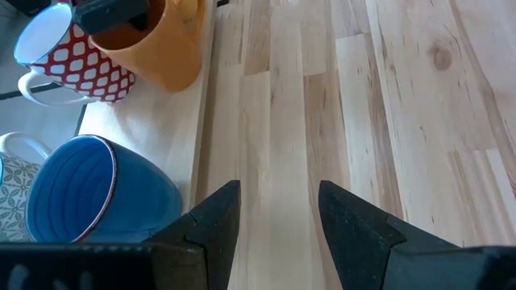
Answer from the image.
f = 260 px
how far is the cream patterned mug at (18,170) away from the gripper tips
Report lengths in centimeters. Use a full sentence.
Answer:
Right now, the cream patterned mug at (18,170) is 25.7 cm from the gripper tips.
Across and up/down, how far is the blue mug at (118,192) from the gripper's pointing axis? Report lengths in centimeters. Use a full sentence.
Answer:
The sideways and vertical offset from the gripper's axis to the blue mug at (118,192) is 10.8 cm left and 3.6 cm down.
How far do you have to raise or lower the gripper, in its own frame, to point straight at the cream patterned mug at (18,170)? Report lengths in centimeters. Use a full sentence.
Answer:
The gripper's vertical error to the cream patterned mug at (18,170), expressed in its own frame, is 4.3 cm down.
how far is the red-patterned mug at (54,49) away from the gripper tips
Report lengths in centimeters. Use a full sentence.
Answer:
Right now, the red-patterned mug at (54,49) is 29.7 cm from the gripper tips.
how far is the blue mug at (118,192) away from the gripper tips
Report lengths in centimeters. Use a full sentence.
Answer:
Right now, the blue mug at (118,192) is 13.0 cm from the gripper tips.
